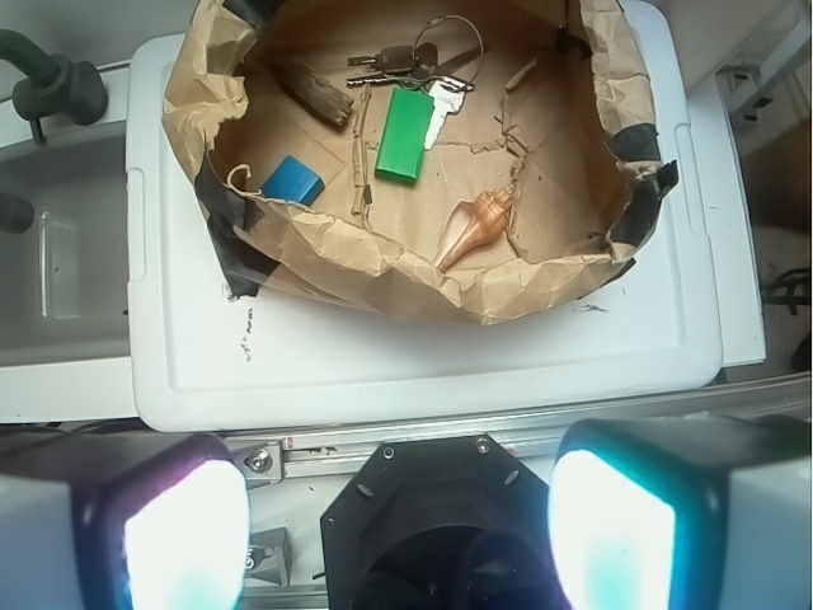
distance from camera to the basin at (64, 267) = 30.0 centimeters.
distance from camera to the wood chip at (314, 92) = 29.1 centimeters.
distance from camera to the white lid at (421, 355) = 28.7 centimeters.
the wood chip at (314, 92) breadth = 2.5 centimeters.
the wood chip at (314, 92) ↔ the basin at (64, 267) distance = 22.7 centimeters.
